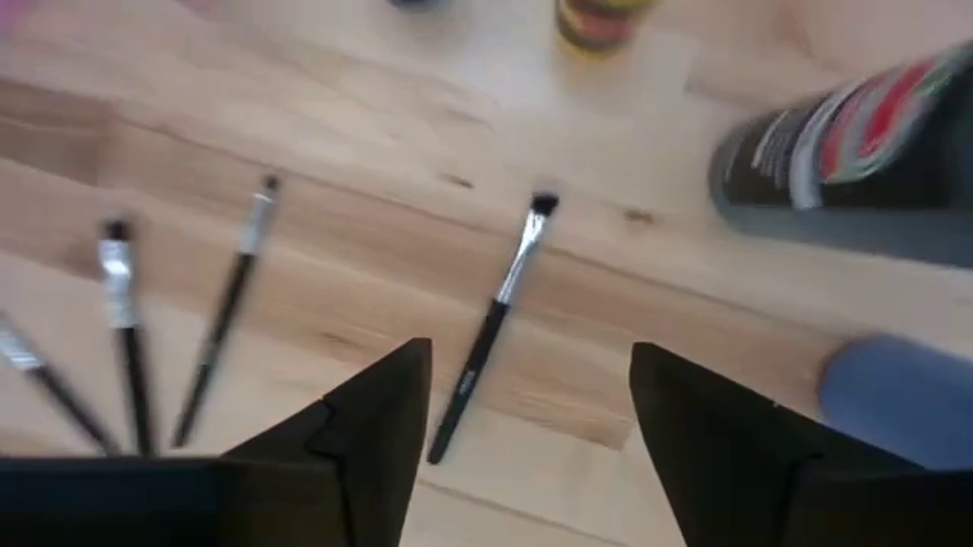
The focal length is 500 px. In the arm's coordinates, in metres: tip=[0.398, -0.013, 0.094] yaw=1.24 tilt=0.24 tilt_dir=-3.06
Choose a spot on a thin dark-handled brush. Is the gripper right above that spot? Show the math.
Thin dark-handled brush: pixel (490, 325)
Where the gripper would land: (538, 283)
Error right in the image ≈ -0.021 m
Error up in the image ≈ -0.019 m
Image right, in the arm's axes = (cos(yaw), sin(yaw)) = (cos(1.24), sin(1.24)) = (0.325, 0.946)
Image up, in the arm's axes = (-sin(yaw), cos(yaw)) = (-0.946, 0.325)
Move = error right × image right + error up × image up = -0.021 × (0.325, 0.946) + (-0.019) × (-0.946, 0.325) = (0.011, -0.026) m
Goal = tip + move = (0.398, -0.013) + (0.011, -0.026) = (0.409, -0.039) m
Length of the move = √(0.011² + (-0.026)²) = 0.028 m
Lined up (within 0.02 m)? 0.028 ≥ 0.02, so no
